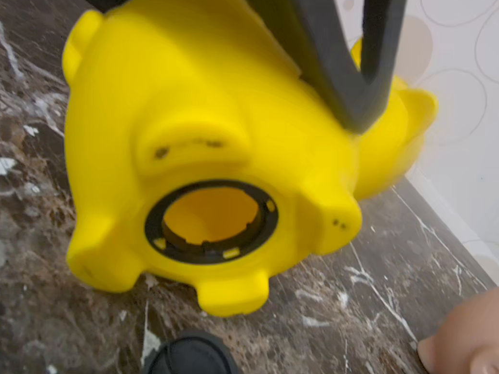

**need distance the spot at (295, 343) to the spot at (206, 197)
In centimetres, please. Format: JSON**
{"value_cm": 10.4}

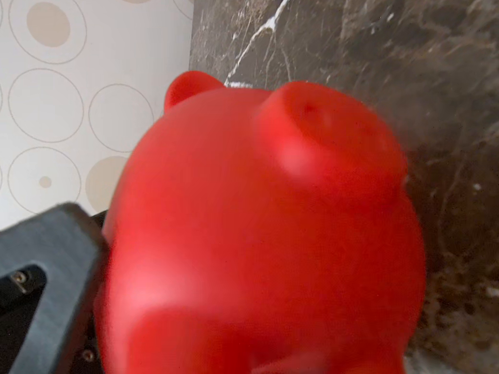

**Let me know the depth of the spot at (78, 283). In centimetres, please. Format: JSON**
{"value_cm": 7.4}

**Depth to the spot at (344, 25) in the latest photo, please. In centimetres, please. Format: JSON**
{"value_cm": 16.5}

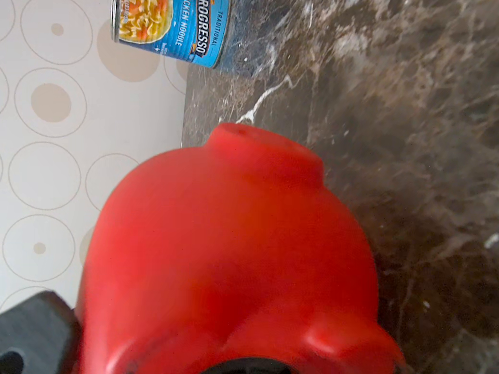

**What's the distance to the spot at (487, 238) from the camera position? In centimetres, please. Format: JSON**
{"value_cm": 8.8}

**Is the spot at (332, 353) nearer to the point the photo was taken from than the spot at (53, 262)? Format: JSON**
{"value": true}

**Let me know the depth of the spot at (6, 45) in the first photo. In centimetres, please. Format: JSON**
{"value_cm": 17.5}

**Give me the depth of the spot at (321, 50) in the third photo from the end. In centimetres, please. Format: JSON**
{"value_cm": 8.1}

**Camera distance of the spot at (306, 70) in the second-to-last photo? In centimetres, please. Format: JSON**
{"value_cm": 19.6}

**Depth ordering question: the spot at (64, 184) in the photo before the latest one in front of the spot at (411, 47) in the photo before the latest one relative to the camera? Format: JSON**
{"value": false}

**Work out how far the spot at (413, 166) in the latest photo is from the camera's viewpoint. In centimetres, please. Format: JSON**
{"value_cm": 11.4}

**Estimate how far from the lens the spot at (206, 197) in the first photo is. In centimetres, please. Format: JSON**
{"value_cm": 10.8}

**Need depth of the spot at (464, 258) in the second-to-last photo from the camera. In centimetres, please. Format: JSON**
{"value_cm": 9.8}

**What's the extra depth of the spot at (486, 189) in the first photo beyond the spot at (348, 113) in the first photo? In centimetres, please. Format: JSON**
{"value_cm": 40.9}

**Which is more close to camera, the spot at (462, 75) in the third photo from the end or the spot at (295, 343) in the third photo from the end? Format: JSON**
{"value": "spot at (295, 343) in the third photo from the end"}

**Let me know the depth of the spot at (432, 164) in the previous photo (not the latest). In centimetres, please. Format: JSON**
{"value_cm": 11.2}

